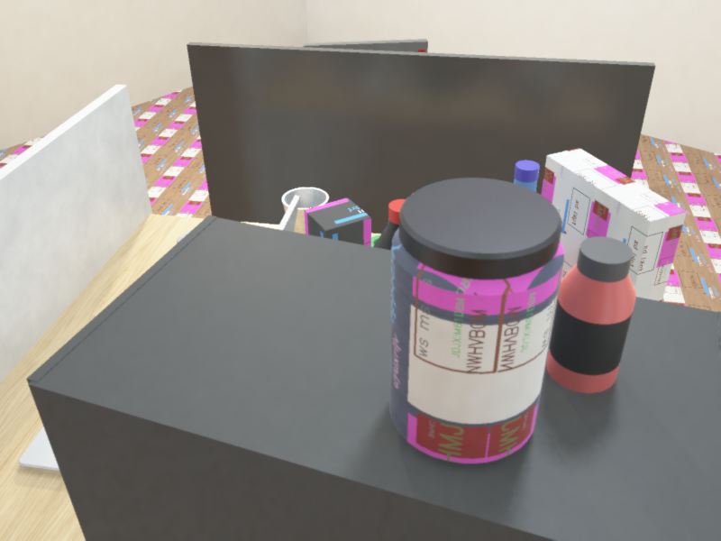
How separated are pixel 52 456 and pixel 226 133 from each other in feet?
3.162

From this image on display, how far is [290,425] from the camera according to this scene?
435 mm

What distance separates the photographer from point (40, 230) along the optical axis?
1.083m

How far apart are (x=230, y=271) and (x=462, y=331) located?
0.901 ft

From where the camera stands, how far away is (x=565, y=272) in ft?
3.415

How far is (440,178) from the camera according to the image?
164.0 cm

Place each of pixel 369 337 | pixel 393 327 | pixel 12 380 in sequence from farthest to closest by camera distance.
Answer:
pixel 12 380
pixel 369 337
pixel 393 327

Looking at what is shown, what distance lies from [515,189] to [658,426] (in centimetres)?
17.4

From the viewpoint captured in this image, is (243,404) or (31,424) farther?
(31,424)

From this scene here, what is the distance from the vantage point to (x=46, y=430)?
1.611 feet

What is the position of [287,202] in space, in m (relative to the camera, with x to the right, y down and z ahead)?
(-0.134, -0.126, 1.322)

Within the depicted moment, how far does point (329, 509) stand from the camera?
422 millimetres

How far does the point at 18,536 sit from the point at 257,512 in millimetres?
508

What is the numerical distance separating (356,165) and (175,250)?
1.094m

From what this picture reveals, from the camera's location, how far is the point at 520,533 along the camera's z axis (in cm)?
37.2

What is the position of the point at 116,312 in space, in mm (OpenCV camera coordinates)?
(-181, 31, 531)

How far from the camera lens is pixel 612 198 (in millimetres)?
910

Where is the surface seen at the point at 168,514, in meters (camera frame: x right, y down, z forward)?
(-0.133, 0.168, 0.492)

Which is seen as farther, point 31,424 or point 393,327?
point 31,424

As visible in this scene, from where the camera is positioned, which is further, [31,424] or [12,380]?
[12,380]

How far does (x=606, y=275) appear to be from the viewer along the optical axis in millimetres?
413

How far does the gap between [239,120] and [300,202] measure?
1.363 feet

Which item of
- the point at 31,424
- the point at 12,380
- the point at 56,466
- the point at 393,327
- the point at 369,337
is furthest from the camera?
the point at 12,380
